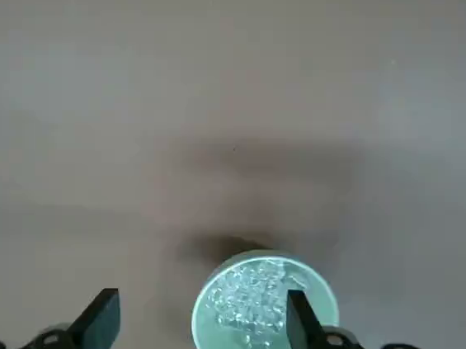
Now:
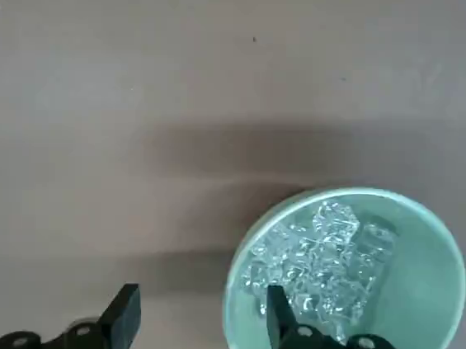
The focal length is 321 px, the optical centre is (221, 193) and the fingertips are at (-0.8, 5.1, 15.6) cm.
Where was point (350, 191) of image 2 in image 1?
[284, 259]
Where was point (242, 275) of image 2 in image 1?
[208, 296]
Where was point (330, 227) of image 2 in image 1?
[268, 272]
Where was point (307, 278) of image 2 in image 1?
[250, 302]
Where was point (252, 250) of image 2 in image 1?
[217, 280]
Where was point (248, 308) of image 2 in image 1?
[210, 318]
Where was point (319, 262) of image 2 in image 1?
[260, 296]
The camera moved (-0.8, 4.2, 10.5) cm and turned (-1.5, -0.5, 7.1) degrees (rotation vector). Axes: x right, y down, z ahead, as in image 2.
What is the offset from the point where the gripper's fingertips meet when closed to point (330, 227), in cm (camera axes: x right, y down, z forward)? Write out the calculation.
In image 1: (268, 272)
Lens distortion: small
Corrected for the turn = (268, 272) rotated by (1.5, 0.5, -7.1) degrees = (279, 257)
Disparity in x = 279 − 330 = -51 px
Pixels from centre = 279 − 221 = 58 px
Depth = (focal length × move right − pixels from centre × move ahead) ÷ disparity = (321 × (-0.8) − 58 × 10.5) ÷ (-51) = (-256.8 − 609) ÷ (-51) = -865.8 ÷ (-51) = 17.0 cm
Right of the camera = (x − centre x) × depth ÷ focal length = (330 − 221) × 17.0 ÷ 321 = 5.8 cm
Down from the camera = (y − centre y) × depth ÷ focal length = (227 − 193) × 17.0 ÷ 321 = 1.8 cm
From the fingertips = (right, down, depth) − fingertips = (5.8, 1.8, 17.0) − (-0.8, 5.1, 15.6) = (6.6, -3.3, 1.4) cm
Between the fingers? no
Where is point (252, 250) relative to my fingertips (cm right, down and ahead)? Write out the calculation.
In image 1: (217, 280)
Lens distortion: small, but the parallax is too slight for a reliable depth
Depth by eye ≈ 18.0 cm
Right of the camera = (x − centre x) × depth ÷ focal length = (252 − 221) × 18.0 ÷ 321 = 1.7 cm
Down from the camera = (y − centre y) × depth ÷ focal length = (250 − 193) × 18.0 ÷ 321 = 3.2 cm
From the fingertips = (right, down, depth) − fingertips = (1.7, 3.2, 18.0) − (-0.8, 5.1, 15.6) = (2.5, -1.9, 2.4) cm
Between the fingers? no
